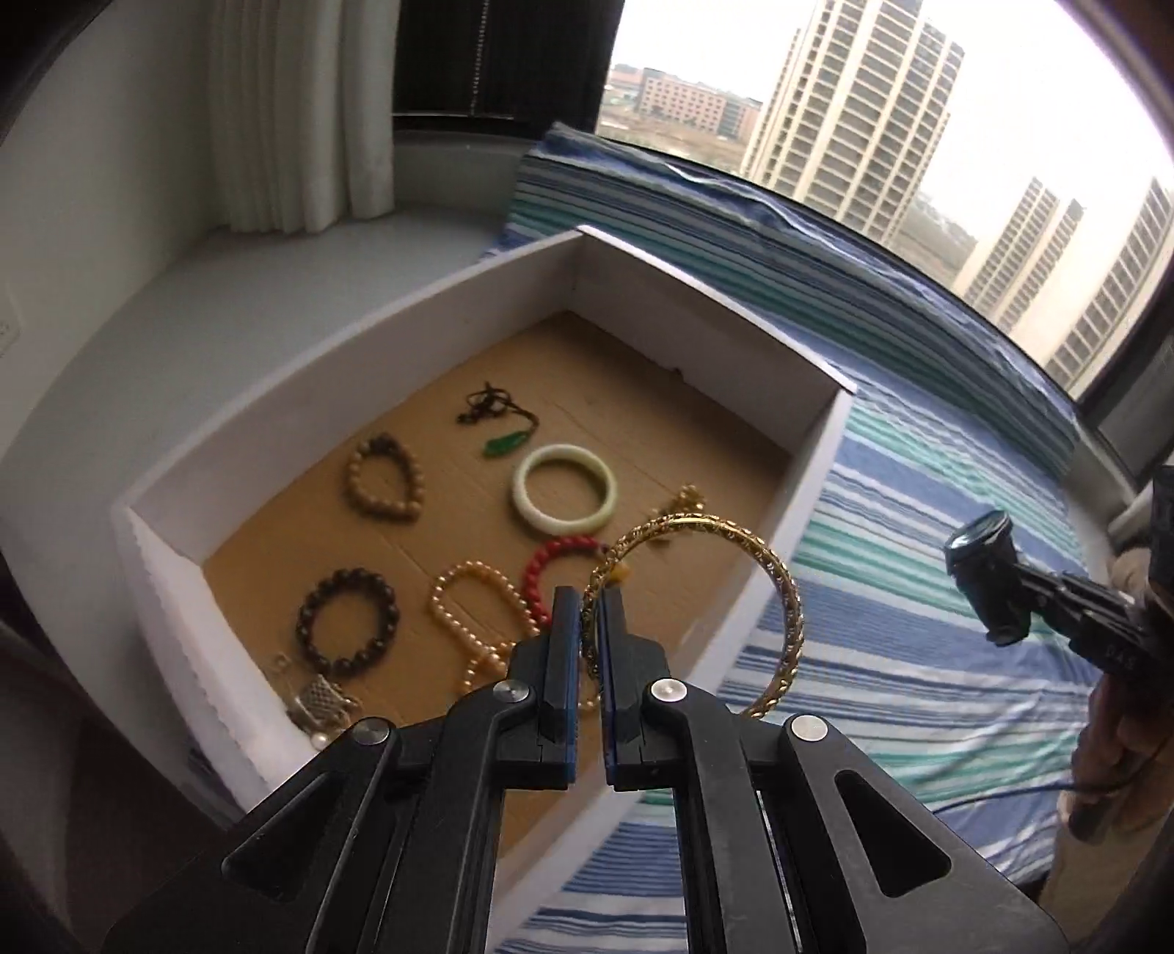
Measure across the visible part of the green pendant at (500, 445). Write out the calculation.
Physical size ≈ 3.8 cm
Opposite edges: (483, 452), (529, 436)
Apparent size = √((529 − 483)² + (452 − 436)²) = 49 px
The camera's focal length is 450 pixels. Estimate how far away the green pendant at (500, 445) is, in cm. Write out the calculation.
Distance from the camera = focal length × physical size ÷ apparent size = 450 × 3.8 ÷ 49 = 34.9 cm
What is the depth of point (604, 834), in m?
0.140
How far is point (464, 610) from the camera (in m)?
0.278
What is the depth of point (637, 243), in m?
0.568
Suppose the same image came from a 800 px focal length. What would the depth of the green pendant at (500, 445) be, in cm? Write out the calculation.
Distance from the camera = focal length × physical size ÷ apparent size = 800 × 3.8 ÷ 49 = 62.0 cm
